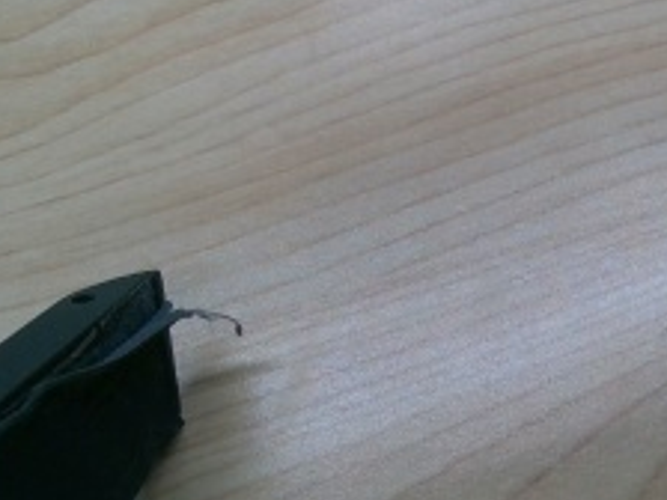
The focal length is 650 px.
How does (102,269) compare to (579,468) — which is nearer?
(579,468)

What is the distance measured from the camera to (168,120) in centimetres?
15.8

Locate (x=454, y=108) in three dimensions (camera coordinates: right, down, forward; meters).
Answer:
(0.028, -0.033, 0.149)

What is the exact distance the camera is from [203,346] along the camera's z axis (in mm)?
138

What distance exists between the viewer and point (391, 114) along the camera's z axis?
150 millimetres

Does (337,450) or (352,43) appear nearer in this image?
(337,450)

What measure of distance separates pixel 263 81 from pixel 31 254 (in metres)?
0.07

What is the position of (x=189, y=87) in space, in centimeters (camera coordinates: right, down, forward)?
(-3.3, -3.8, 16.1)

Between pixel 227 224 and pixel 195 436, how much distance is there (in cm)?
4.5

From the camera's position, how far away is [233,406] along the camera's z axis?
13.2 cm

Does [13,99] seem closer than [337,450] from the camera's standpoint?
No

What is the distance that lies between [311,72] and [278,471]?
3.59 inches

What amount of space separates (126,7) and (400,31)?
2.72 inches

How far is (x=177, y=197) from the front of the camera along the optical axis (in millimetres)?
151

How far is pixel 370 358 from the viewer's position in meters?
0.13

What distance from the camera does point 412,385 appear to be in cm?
12.8

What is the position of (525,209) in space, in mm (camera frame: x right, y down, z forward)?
(42, -9, 138)

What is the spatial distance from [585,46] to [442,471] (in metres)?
0.10

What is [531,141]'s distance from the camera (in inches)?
5.63

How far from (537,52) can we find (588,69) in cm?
1.3

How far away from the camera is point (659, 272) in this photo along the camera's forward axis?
0.13 m
